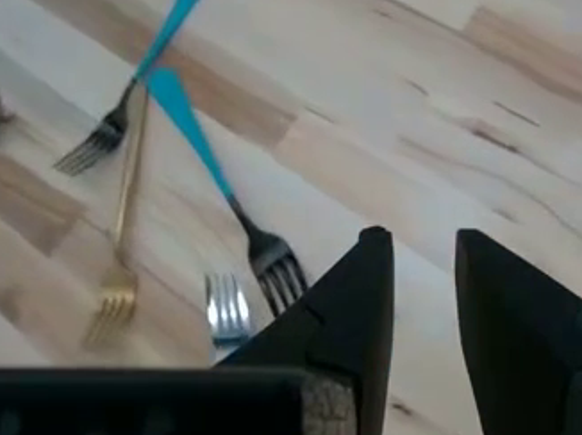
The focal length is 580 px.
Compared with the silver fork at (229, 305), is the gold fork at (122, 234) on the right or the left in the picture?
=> left
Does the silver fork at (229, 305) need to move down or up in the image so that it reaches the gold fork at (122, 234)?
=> up
